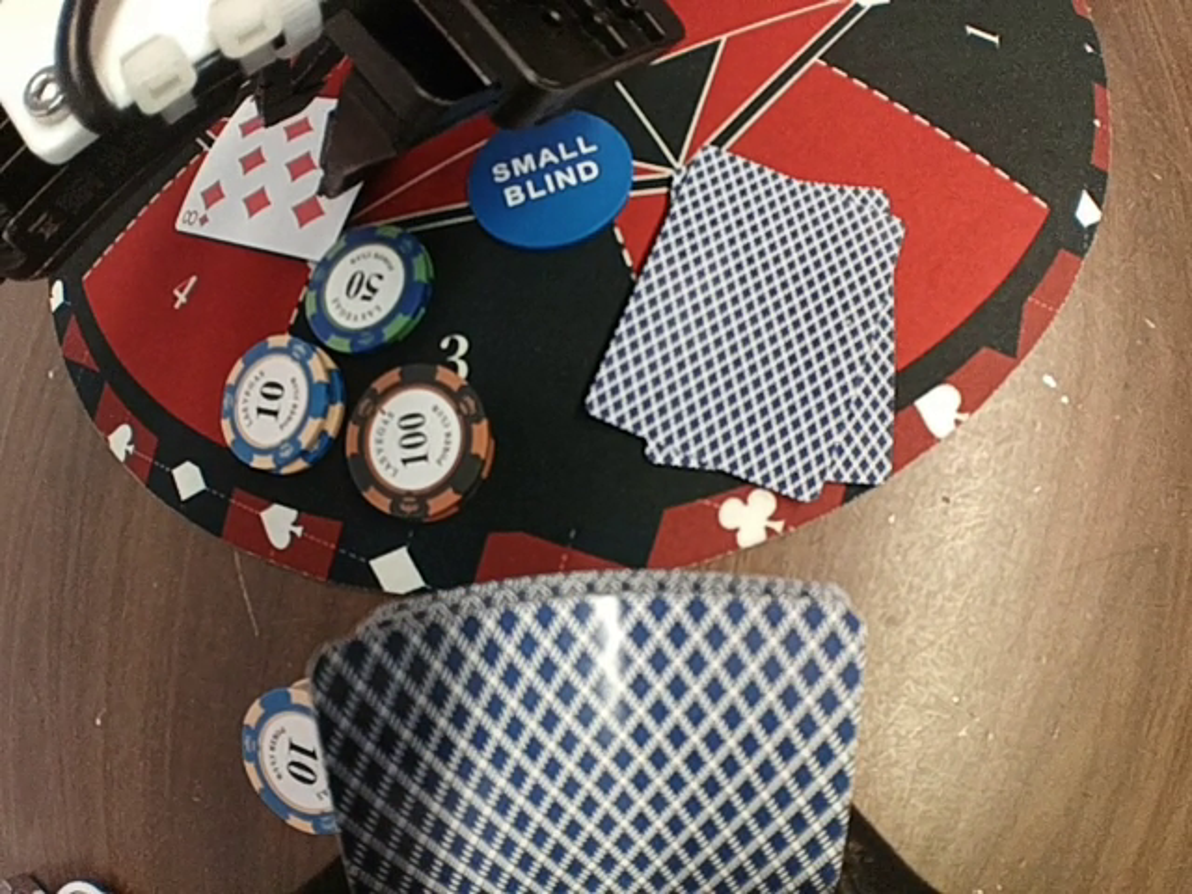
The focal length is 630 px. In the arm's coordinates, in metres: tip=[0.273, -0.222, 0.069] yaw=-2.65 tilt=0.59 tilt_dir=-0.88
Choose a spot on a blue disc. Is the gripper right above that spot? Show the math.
Blue disc: pixel (548, 185)
Where the gripper would land: (619, 791)
Offset right in the image ≈ -0.027 m
Offset up in the image ≈ 0.142 m
Image right, in the arm's axes = (cos(yaw), sin(yaw)) = (cos(-2.65), sin(-2.65)) = (-0.882, -0.472)
Image up, in the arm's axes = (-sin(yaw), cos(yaw)) = (0.472, -0.882)
Move = offset right · image right + offset up · image up = -0.027 · (-0.882, -0.472) + 0.142 · (0.472, -0.882) = (0.091, -0.112) m
Target = tip + move = (0.273, -0.222) + (0.091, -0.112) = (0.364, -0.334) m
Length of the move = √(0.091² + (-0.112)²) = 0.144 m
Lined up (within 0.02 m)? 0.144 ≥ 0.02, so no
